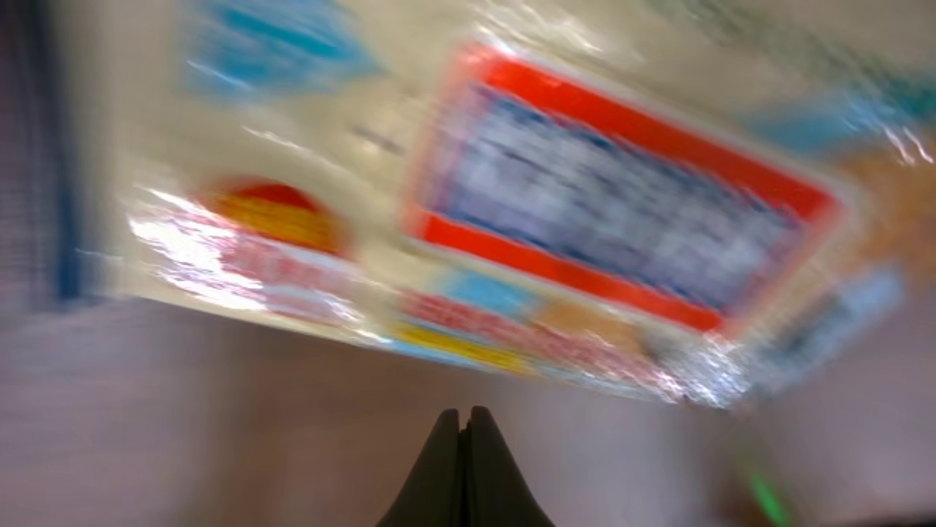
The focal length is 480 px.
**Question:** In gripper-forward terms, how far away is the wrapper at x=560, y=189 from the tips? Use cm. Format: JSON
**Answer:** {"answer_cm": 6.0}

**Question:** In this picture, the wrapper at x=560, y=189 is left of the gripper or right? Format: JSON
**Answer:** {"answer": "right"}

